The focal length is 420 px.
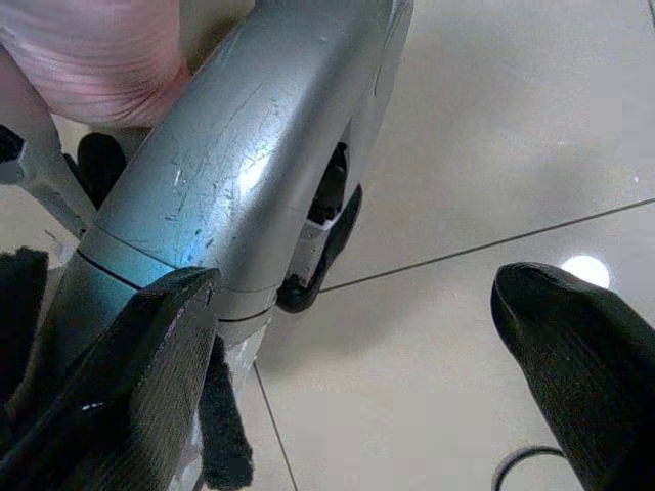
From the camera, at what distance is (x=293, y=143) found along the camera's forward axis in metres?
0.15

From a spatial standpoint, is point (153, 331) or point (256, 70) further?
point (256, 70)

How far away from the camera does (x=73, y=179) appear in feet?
1.64

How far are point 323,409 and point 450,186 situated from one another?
336mm

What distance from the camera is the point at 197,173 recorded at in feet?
0.46

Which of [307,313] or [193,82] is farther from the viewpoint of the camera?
[307,313]

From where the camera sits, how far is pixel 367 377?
1.787 feet

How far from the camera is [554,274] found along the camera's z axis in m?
0.09

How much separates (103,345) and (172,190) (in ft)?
0.27

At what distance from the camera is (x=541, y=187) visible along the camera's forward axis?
19.11 inches

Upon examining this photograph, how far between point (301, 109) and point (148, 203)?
0.07 meters

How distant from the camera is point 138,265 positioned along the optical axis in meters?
0.14

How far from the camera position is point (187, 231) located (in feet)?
0.45

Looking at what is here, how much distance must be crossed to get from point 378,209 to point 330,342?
0.19 metres

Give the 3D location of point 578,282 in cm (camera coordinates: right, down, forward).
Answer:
(5.0, 0.7, 8.0)

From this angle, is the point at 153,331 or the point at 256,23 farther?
the point at 256,23

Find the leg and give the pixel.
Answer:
[226,185]

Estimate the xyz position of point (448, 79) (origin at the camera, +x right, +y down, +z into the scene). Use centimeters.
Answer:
(14.9, -19.7, 48.9)
